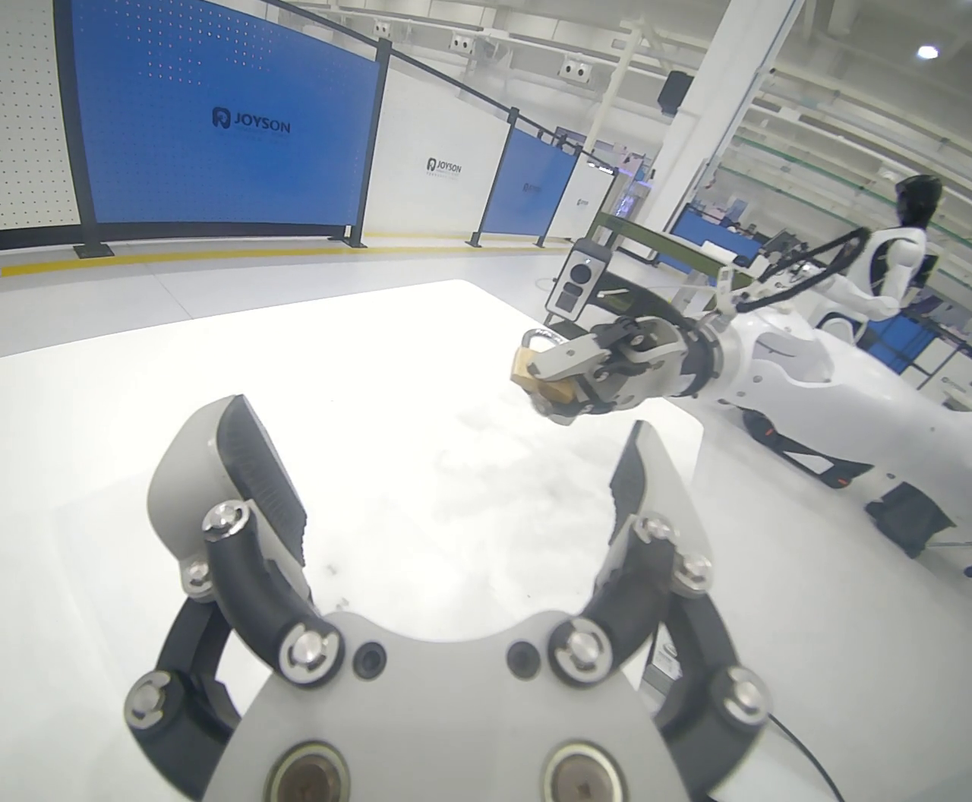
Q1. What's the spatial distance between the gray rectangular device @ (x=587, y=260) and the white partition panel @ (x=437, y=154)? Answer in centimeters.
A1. It's about 284.8 cm.

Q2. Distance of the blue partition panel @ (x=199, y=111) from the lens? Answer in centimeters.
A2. The blue partition panel @ (x=199, y=111) sits about 146.0 cm away.

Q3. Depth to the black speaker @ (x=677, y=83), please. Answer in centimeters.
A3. It's roughly 379.2 cm from the lens.

